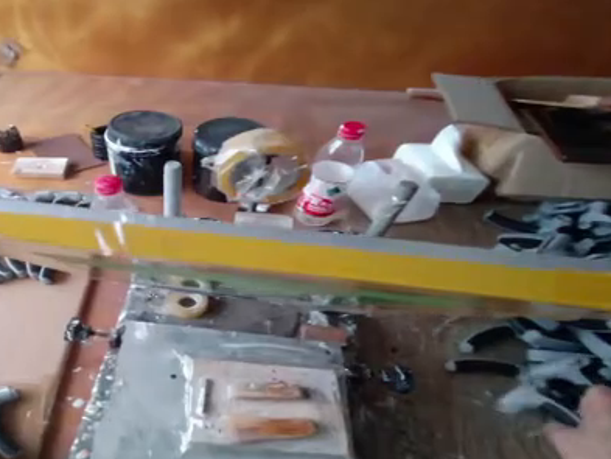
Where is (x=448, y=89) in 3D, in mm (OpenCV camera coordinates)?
(199, -286, 884)

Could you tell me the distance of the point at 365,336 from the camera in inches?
26.94

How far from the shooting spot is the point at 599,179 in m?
0.855

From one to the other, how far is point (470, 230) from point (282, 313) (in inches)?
15.56

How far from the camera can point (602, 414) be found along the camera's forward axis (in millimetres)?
503

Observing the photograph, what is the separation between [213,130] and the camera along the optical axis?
761 millimetres

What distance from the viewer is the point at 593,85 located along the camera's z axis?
0.975 meters

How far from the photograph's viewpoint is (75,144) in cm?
91.4

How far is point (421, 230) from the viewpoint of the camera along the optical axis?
0.881m

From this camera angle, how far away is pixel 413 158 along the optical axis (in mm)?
942

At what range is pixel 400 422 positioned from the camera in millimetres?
585

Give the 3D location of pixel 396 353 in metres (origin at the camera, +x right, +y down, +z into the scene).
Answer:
(0.102, 0.204, 0.663)

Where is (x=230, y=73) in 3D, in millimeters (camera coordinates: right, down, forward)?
(-180, -490, 1176)

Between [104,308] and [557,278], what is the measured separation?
56.4cm
